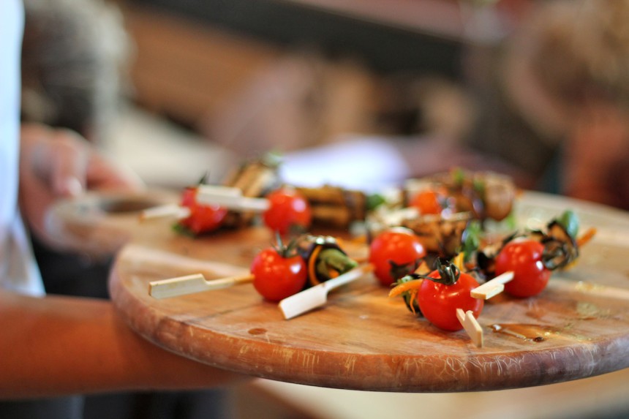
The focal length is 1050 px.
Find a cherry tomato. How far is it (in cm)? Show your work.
Location: (448, 300)
Edges: (419, 304), (483, 300)
Size in pixels = √((483 − 419)² + (304 − 300)²) = 64 px
Physical size ≈ 2.8 cm
Depth = focal length × physical size ÷ size in pixels = 1050 × 2.8 ÷ 64 = 45.9 cm
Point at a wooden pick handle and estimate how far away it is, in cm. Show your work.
Location: (491, 287)
Edges: (472, 297), (513, 274)
Size in pixels = √((513 − 472)² + (297 − 274)²) = 47 px
Physical size ≈ 2.0 cm
Depth = focal length × physical size ÷ size in pixels = 1050 × 2.0 ÷ 47 = 44.7 cm
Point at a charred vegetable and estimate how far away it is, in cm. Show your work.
Location: (323, 258)
Edges: (297, 241), (344, 272)
Size in pixels = √((344 − 297)² + (272 − 241)²) = 56 px
Physical size ≈ 2.7 cm
Depth = focal length × physical size ÷ size in pixels = 1050 × 2.7 ÷ 56 = 50.6 cm
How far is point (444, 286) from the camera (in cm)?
45.8
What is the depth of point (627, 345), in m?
0.454
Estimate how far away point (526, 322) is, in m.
0.472
